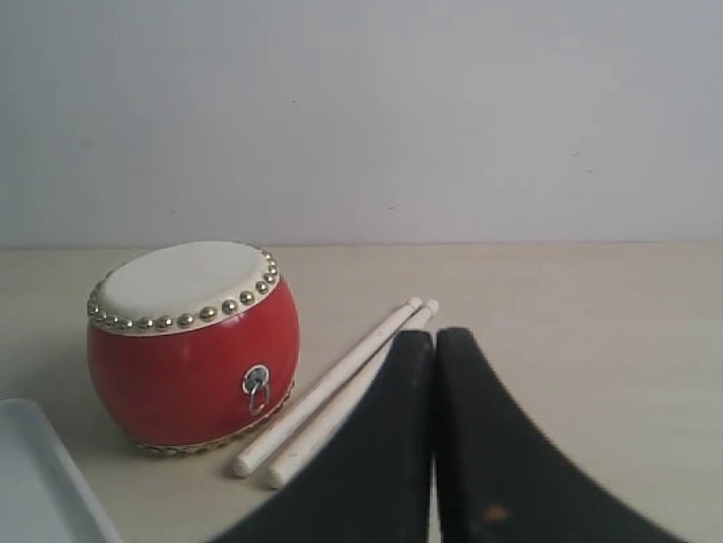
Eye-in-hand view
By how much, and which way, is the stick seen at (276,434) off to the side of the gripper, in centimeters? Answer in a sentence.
The lateral shift required before the jaws line up with the stick seen at (276,434) is 10.0 centimeters left.

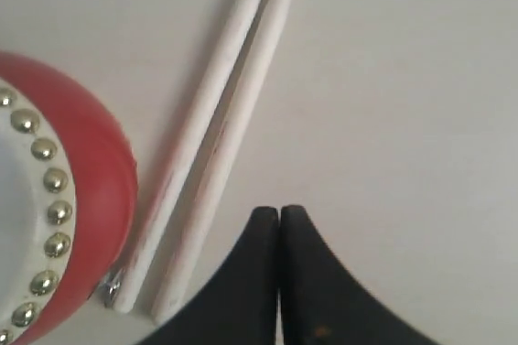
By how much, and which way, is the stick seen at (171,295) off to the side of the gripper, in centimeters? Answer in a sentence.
The lateral shift required before the jaws line up with the stick seen at (171,295) is 6.3 centimeters left.

